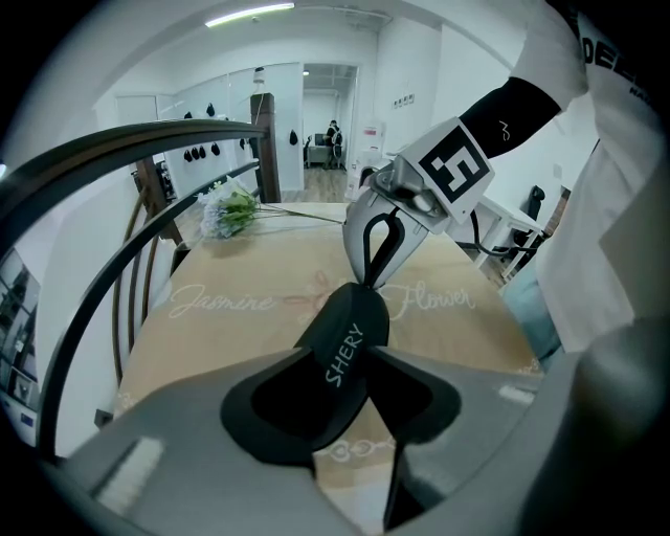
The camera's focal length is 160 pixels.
Q1. camera to the spot at (364, 259) distance pls
A1. Its depth is about 7 in.

Q2. How far from the camera would you say the spot at (425, 247) is?
A2. I'd estimate 12 in.

Q3. Is the spot at (359, 147) more remote from the camera than the spot at (389, 137)? (Y/N)
A3. Y

